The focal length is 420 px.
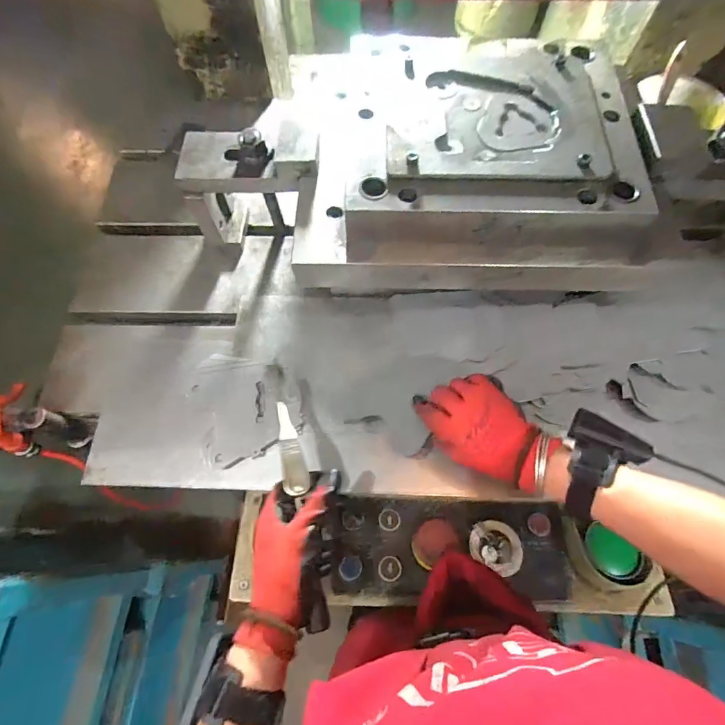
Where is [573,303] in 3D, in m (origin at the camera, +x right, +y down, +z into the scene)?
(0.270, -0.076, 0.538)

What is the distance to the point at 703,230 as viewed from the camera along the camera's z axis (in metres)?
0.58

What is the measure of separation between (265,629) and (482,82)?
603mm

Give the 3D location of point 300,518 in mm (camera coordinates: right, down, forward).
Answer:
(-54, 137, 369)

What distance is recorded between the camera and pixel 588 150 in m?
0.45

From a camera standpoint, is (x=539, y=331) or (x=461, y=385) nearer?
(x=461, y=385)

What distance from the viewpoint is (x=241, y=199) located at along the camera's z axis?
0.66 meters

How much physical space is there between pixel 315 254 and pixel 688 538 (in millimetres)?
416

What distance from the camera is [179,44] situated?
67.0cm

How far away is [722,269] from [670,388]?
22.3cm

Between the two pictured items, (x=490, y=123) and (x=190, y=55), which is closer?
(x=490, y=123)

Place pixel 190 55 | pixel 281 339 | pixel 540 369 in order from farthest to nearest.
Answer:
pixel 190 55
pixel 281 339
pixel 540 369

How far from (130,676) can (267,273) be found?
2.678ft

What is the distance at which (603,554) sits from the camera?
0.60 meters

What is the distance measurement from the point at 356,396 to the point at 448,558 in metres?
0.22

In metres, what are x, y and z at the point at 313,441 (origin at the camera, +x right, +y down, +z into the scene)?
(-0.062, 0.101, 0.533)

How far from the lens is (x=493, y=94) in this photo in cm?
48.7

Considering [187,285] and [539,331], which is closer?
[539,331]

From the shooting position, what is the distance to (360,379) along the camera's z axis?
552 millimetres

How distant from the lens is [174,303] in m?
0.61

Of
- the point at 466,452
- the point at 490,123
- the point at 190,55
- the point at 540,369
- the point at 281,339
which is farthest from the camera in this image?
the point at 190,55

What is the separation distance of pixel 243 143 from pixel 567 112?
0.38 meters

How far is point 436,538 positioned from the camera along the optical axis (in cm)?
53.9
